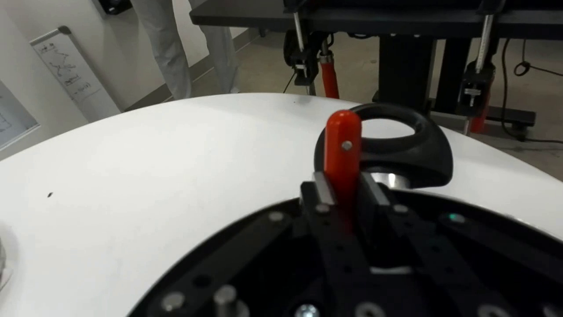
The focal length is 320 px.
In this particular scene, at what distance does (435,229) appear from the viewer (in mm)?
117

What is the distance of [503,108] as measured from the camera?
4.444ft

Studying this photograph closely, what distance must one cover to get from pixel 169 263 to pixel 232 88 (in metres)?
1.411

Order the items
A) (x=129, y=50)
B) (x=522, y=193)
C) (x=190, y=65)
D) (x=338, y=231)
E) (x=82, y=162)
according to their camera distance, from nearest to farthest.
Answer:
1. (x=338, y=231)
2. (x=522, y=193)
3. (x=82, y=162)
4. (x=129, y=50)
5. (x=190, y=65)

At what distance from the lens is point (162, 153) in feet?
1.380

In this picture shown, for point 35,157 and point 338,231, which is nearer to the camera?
point 338,231

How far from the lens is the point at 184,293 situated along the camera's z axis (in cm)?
8.6

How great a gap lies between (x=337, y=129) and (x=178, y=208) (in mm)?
248

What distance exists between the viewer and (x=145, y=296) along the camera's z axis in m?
0.161

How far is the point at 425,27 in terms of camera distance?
0.334m

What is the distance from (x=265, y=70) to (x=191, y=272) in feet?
6.927

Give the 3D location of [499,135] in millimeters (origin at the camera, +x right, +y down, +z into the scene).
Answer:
(911, -99, 1350)

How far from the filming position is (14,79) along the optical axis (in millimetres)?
1304

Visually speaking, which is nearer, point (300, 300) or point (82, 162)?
point (300, 300)

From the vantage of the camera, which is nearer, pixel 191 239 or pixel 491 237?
pixel 491 237

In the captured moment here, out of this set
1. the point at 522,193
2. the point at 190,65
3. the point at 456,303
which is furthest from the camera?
the point at 190,65

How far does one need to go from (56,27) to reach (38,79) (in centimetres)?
26.6

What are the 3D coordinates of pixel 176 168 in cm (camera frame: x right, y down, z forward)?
(-12.8, 1.1, 39.4)

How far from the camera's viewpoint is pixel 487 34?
0.297m

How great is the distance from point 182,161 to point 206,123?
7.1cm

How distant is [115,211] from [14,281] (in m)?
0.108

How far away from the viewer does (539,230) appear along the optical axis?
14.3 centimetres

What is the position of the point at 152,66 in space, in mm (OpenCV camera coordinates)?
(-747, -537, 1868)
